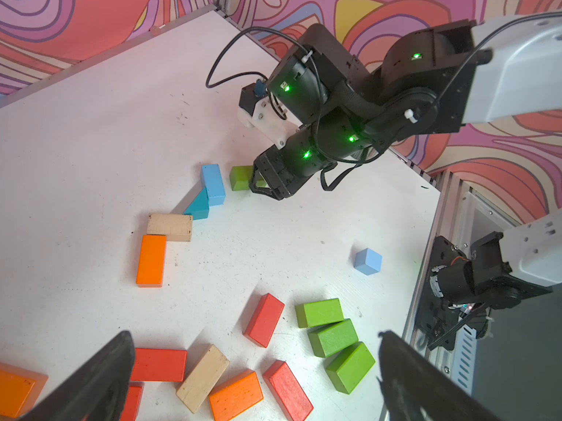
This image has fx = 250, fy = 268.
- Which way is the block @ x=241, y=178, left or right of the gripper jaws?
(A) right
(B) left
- (B) left
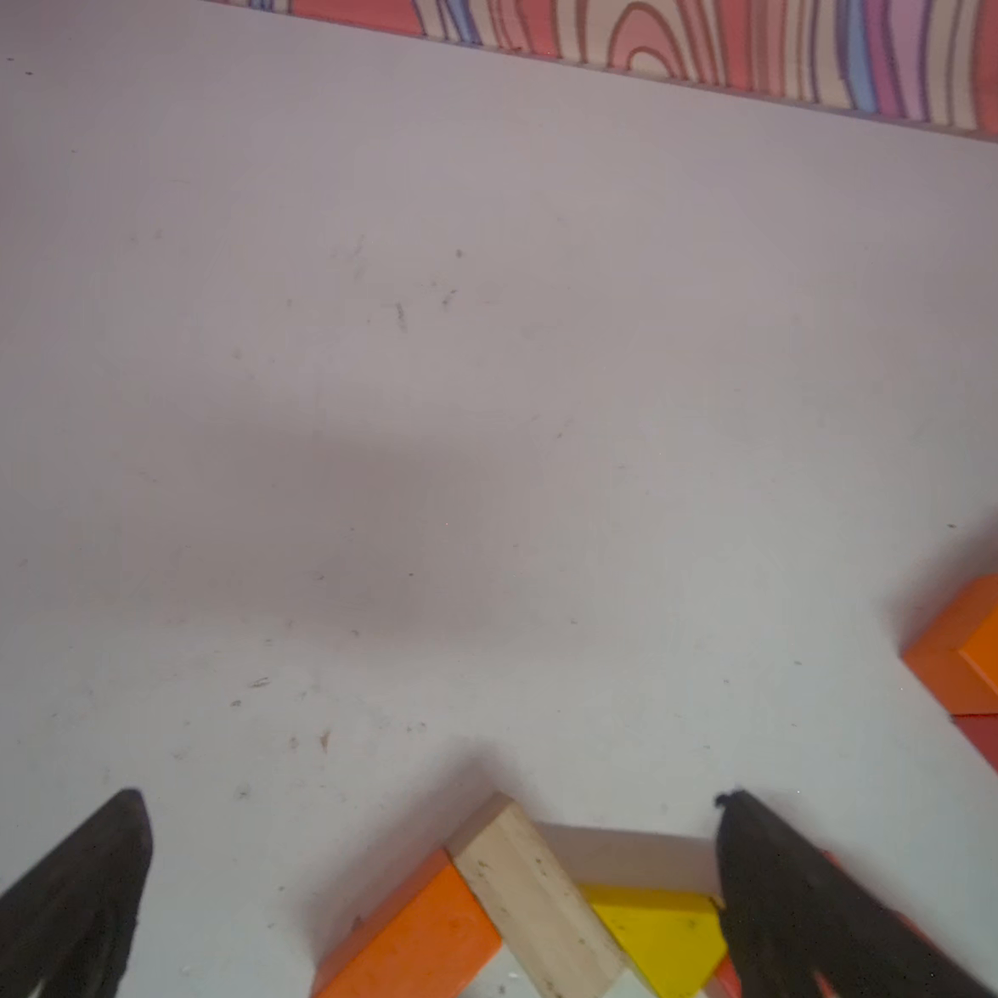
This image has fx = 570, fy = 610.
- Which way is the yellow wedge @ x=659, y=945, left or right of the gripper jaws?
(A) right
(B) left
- (A) right
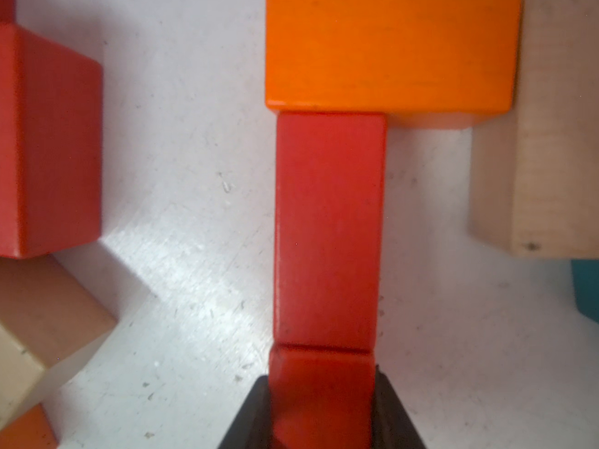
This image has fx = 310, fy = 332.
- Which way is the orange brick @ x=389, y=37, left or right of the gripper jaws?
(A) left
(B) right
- (B) right
